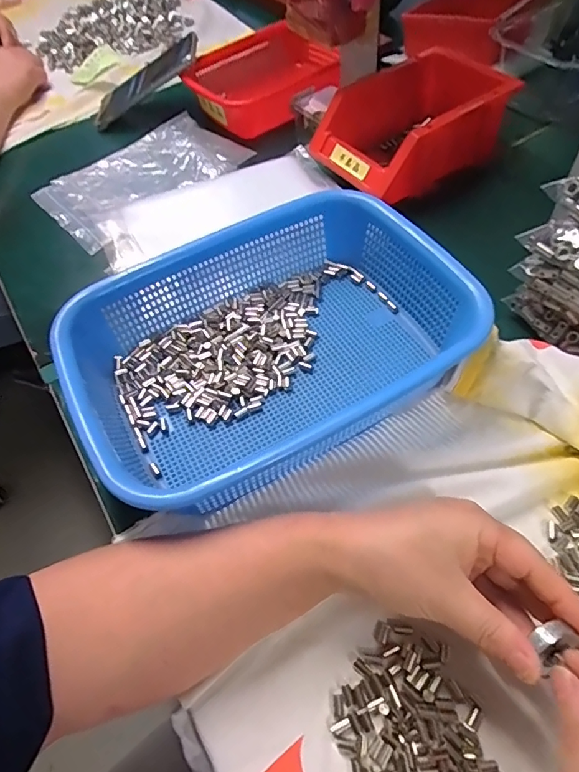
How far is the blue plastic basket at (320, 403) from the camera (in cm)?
37.3
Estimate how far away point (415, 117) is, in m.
0.487
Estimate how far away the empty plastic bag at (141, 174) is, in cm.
57.3
